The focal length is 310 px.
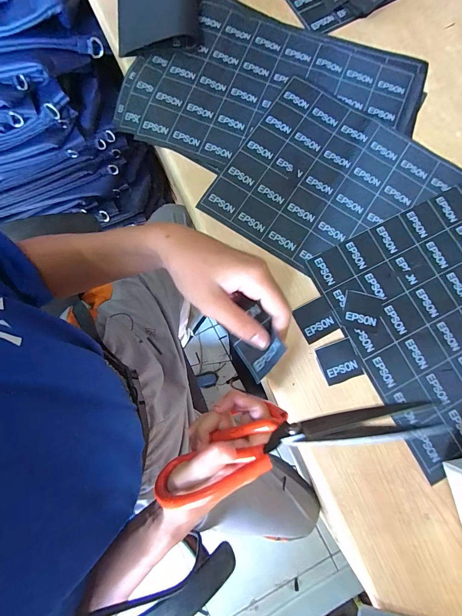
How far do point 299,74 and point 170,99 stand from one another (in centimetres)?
16.1

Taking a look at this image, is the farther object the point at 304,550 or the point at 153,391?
the point at 304,550

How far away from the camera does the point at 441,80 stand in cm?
38.1

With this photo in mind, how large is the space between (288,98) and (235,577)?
1.24 metres

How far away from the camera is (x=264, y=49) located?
1.271ft

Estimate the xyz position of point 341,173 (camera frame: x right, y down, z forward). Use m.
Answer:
(0.127, -0.155, 0.357)

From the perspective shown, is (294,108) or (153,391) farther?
(153,391)

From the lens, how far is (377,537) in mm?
292

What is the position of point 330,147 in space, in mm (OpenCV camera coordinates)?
(117, -189, 363)

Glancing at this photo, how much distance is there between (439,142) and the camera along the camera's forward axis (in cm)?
36.7

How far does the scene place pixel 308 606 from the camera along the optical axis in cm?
92.6

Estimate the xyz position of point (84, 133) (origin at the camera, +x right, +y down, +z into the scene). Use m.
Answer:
(-0.298, -0.355, 0.629)

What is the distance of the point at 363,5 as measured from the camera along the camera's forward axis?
392 mm

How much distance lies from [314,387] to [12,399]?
0.837ft

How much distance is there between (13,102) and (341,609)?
5.119 ft

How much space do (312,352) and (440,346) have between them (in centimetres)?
13.6

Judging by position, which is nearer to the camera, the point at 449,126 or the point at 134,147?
the point at 449,126

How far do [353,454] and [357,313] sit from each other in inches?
5.55

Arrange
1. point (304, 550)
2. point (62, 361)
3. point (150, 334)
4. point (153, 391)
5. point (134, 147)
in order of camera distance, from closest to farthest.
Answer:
1. point (62, 361)
2. point (153, 391)
3. point (150, 334)
4. point (134, 147)
5. point (304, 550)

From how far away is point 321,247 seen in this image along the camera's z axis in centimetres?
34.3

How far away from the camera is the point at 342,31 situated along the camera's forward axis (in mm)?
394

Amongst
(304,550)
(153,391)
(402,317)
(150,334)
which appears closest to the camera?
(402,317)

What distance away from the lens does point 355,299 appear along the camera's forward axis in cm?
33.1
